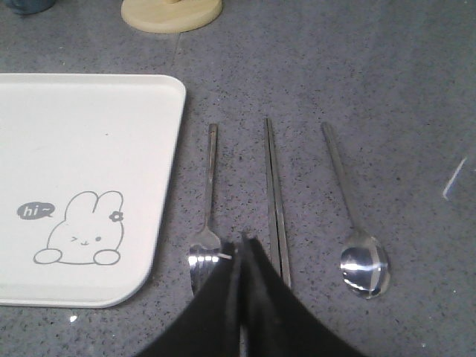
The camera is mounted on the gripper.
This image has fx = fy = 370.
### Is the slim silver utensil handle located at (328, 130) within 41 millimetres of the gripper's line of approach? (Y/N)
N

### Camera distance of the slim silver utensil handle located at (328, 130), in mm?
Maybe 374 millimetres.

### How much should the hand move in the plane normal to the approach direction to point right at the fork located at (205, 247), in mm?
Move 28 millimetres left and 89 millimetres down.

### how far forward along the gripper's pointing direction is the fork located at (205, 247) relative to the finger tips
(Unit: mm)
154 millimetres more.

